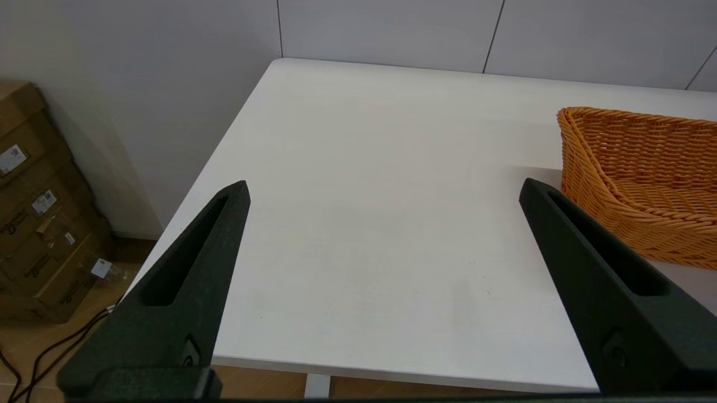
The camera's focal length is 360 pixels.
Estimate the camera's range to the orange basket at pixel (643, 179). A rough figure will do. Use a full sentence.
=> The range from the camera to the orange basket at pixel (643, 179) is 453 mm.
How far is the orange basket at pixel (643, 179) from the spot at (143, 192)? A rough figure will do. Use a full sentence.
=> Taking depth into account, the orange basket at pixel (643, 179) and the spot at (143, 192) are 1079 mm apart.
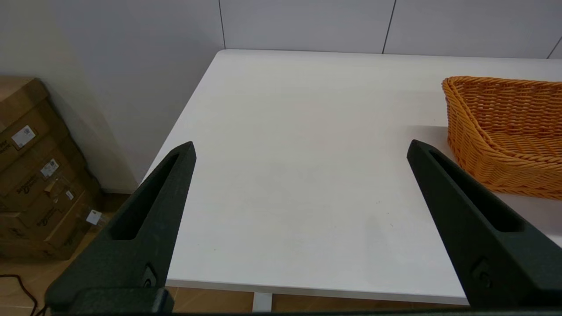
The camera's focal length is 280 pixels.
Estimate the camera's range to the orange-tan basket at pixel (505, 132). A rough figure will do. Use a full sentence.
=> The range from the camera to the orange-tan basket at pixel (505, 132) is 445 mm.
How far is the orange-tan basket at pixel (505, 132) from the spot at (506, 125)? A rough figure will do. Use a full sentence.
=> Taking depth into account, the orange-tan basket at pixel (505, 132) and the spot at (506, 125) are 12 mm apart.
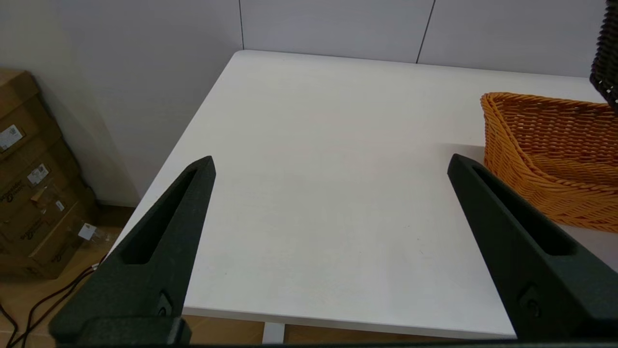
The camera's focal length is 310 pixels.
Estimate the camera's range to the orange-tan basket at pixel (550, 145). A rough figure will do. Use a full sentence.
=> The range from the camera to the orange-tan basket at pixel (550, 145) is 447 mm.
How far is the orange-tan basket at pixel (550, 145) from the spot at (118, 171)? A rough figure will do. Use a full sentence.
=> Taking depth into account, the orange-tan basket at pixel (550, 145) and the spot at (118, 171) are 1107 mm apart.
